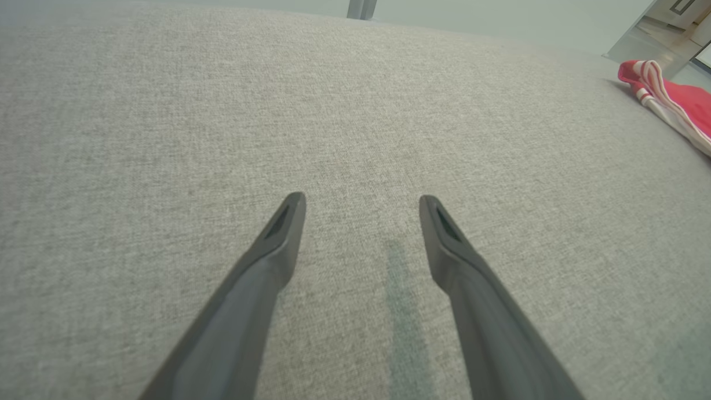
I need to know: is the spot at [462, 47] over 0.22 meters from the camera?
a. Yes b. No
a.
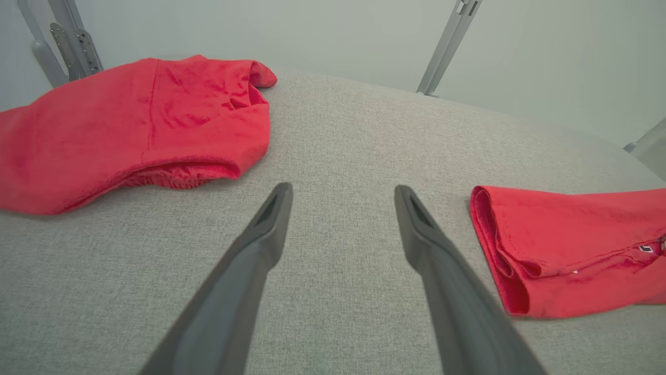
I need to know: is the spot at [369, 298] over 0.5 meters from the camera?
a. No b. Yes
a.
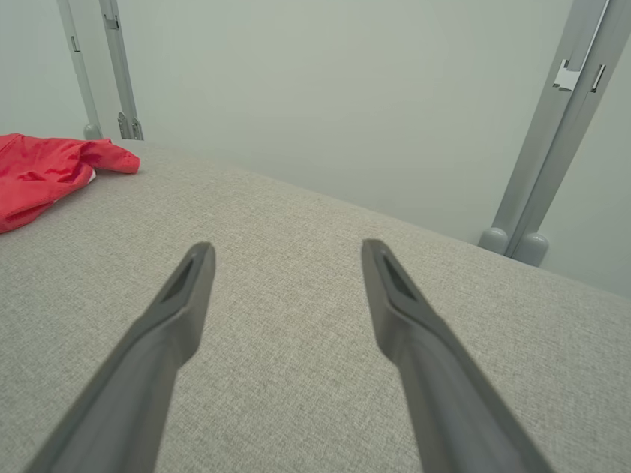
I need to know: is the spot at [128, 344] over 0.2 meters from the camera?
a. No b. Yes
a.
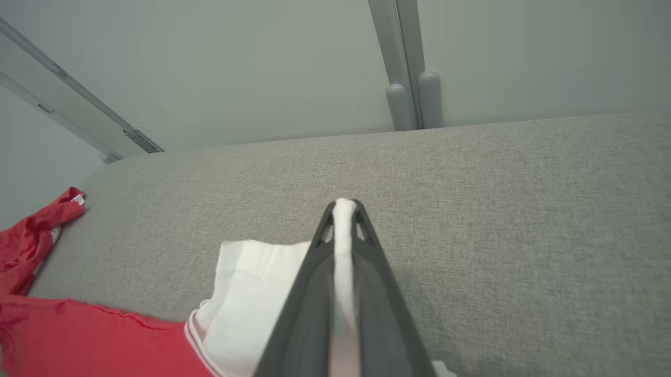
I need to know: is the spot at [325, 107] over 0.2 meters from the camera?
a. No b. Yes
b.
